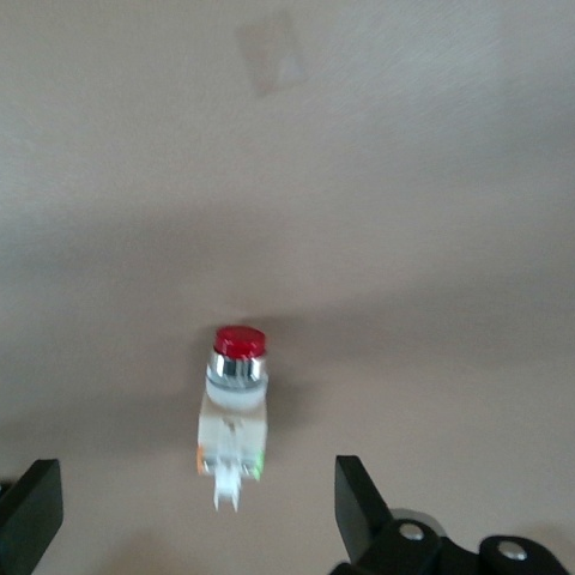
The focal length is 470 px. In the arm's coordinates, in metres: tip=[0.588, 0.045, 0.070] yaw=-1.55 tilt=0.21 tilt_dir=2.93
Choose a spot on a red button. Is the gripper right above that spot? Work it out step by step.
Red button: at (238, 342)
Going straight down, the gripper lands at: (213, 392)
Gap right in the image ≈ 0.012 m
Gap up in the image ≈ 0.022 m
Image right, in the arm's axes = (cos(yaw), sin(yaw)) = (cos(-1.55), sin(-1.55)) = (0.021, -1.000)
Image up, in the arm's axes = (-sin(yaw), cos(yaw)) = (1.000, 0.021)
Move = gap right × image right + gap up × image up = 0.012 × (0.021, -1.000) + 0.022 × (1.000, 0.021) = (0.022, -0.012) m
New position = tip + move = (0.588, 0.045) + (0.022, -0.012) = (0.610, 0.033) m
Distance to move = √(0.022² + (-0.012)²) = 0.025 m
Lined up (within 0.02 m)? 0.025 ≥ 0.02, so no
